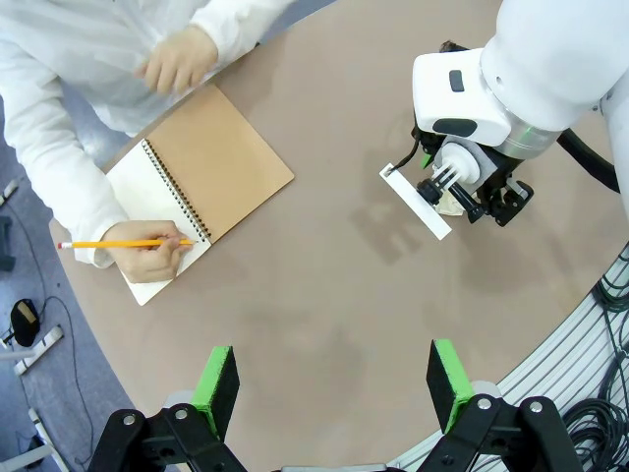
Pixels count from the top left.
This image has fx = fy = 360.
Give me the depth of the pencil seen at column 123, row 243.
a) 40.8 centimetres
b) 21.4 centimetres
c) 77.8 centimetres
a) 40.8 centimetres
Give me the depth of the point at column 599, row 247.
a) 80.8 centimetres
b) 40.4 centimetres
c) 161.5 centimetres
b) 40.4 centimetres
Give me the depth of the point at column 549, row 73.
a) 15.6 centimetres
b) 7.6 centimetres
a) 15.6 centimetres
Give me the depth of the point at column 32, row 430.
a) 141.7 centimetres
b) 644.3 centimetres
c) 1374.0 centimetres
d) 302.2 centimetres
a) 141.7 centimetres
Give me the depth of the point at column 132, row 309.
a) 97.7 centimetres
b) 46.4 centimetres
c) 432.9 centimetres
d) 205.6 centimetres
b) 46.4 centimetres
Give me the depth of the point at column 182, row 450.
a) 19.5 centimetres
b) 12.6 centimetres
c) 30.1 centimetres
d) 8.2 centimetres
d) 8.2 centimetres
